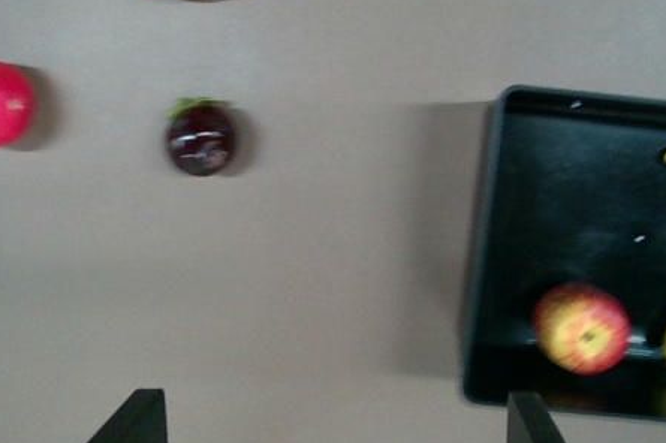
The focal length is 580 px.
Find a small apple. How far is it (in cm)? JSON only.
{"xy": [582, 325], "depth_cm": 46.6}
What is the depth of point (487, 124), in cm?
50.5
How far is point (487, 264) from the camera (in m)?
0.526
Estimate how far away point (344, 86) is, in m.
0.503
